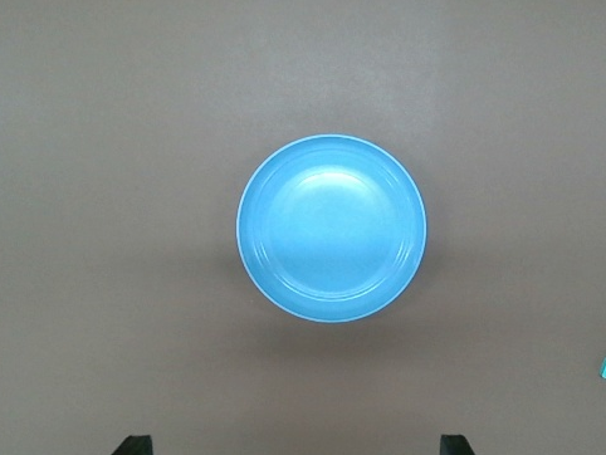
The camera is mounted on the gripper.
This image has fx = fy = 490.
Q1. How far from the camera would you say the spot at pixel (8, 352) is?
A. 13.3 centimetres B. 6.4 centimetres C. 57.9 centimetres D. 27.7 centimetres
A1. C.

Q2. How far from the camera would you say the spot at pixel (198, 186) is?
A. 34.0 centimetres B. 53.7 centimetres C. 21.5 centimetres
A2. B.

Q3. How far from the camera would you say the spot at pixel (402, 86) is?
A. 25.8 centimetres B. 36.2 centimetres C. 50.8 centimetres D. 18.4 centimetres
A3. C.

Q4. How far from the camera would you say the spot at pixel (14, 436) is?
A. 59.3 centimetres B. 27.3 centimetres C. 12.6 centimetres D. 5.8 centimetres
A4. A.

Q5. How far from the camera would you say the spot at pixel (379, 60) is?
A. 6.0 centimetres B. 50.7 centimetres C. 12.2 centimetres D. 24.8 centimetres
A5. B.

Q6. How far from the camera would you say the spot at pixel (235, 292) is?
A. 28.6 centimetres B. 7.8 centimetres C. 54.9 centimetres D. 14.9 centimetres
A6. C.

